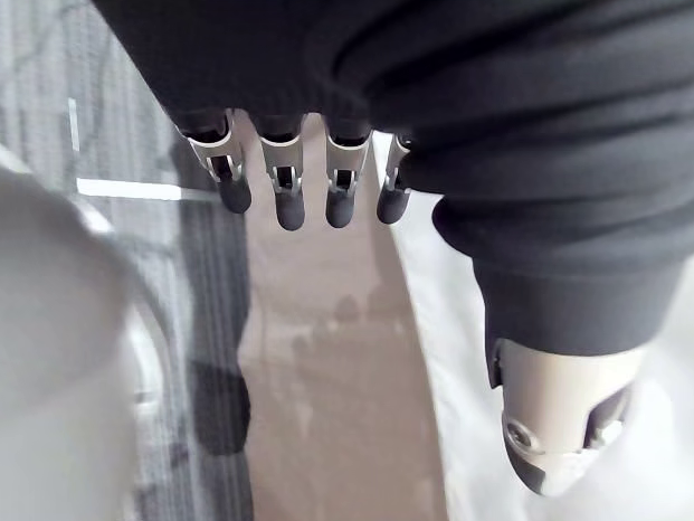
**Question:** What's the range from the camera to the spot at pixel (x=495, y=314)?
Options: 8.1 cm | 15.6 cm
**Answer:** 8.1 cm

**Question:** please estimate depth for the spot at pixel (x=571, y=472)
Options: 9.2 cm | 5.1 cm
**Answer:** 9.2 cm

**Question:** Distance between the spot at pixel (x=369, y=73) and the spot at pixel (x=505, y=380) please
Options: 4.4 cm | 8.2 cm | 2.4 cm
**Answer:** 8.2 cm

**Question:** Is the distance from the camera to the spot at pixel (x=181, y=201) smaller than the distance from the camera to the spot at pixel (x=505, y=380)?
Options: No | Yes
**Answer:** No

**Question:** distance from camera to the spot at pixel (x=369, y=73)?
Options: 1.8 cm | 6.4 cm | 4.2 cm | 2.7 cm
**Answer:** 6.4 cm

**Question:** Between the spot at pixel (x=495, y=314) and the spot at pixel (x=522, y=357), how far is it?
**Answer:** 1.2 cm

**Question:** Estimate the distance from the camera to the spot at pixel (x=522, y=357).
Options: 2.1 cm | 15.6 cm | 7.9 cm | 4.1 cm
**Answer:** 7.9 cm

